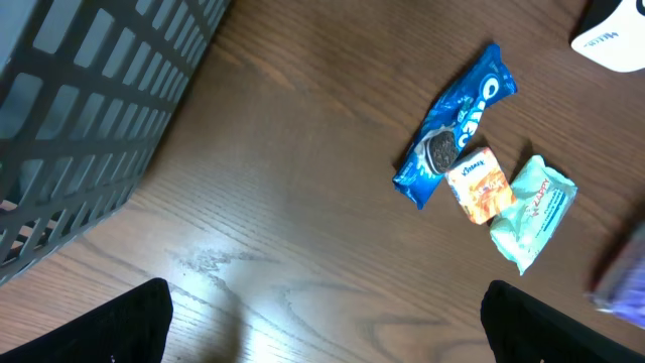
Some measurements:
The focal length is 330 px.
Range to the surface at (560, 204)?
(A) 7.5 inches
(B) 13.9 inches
B
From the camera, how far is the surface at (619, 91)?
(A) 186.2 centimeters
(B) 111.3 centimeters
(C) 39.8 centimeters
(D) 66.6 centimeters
C
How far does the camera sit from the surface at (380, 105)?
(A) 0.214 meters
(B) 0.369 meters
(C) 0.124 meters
B
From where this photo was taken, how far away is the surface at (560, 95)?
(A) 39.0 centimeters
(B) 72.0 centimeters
A
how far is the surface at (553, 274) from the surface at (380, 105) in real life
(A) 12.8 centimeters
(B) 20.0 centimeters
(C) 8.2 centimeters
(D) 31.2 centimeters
D
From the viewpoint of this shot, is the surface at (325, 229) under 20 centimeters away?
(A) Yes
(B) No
B
